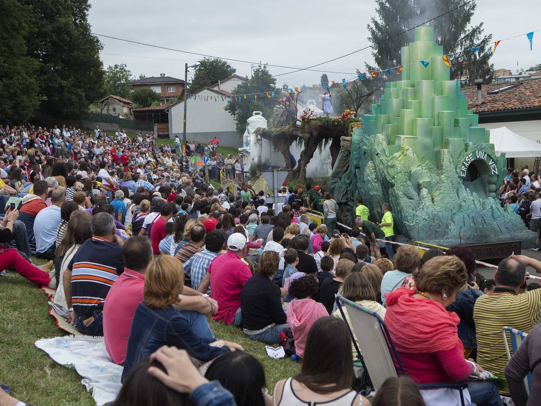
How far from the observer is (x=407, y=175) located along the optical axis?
16.0 m

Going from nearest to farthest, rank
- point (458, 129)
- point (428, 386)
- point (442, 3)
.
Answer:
point (428, 386)
point (458, 129)
point (442, 3)

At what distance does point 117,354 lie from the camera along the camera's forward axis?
4599 mm

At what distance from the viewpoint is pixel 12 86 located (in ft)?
111

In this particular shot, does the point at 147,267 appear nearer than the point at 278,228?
Yes

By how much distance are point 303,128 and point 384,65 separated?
1593 centimetres

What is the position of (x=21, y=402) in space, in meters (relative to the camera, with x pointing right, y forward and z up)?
(-1.66, 3.62, -1.33)

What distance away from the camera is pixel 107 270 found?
534 centimetres

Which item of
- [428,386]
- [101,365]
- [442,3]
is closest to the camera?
[428,386]

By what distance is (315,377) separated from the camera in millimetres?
2954

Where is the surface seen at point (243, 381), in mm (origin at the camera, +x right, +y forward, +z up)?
(-129, 2619, -855)

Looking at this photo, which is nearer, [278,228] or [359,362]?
[359,362]

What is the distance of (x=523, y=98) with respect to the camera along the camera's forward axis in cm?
3037

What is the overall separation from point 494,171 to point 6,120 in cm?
3123

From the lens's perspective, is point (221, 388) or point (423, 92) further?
point (423, 92)

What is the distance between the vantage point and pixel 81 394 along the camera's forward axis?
4324 mm

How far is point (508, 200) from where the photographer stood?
59.4 feet

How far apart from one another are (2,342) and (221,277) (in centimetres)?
255

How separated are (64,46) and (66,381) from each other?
45.0m

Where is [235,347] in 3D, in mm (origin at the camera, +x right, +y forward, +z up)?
(-255, 3934, -1041)

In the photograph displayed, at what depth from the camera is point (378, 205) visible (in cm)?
1646

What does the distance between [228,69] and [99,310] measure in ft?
217

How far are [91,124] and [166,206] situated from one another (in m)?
45.9
